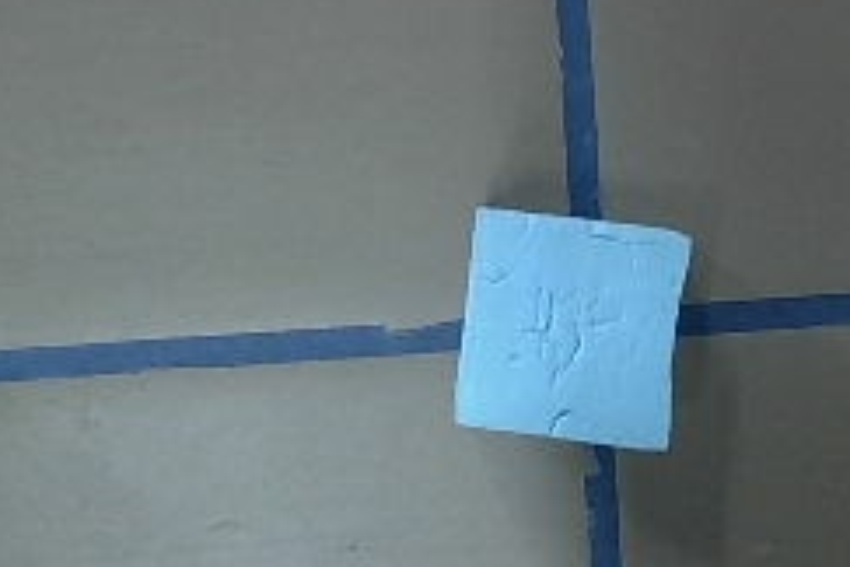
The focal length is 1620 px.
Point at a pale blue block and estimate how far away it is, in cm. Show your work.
Position in the image: (575, 295)
Endpoints: (559, 440), (584, 221)
Span in the image = sqrt((584 - 559)^2 + (440 - 221)^2) = 220 px
Physical span: about 6.3 cm
Depth = focal length * physical span / span in the image = 1620 * 6.3 / 220 = 46.4 cm
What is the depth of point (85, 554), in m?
0.525
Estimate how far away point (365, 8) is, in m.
0.511
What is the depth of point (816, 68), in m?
0.510
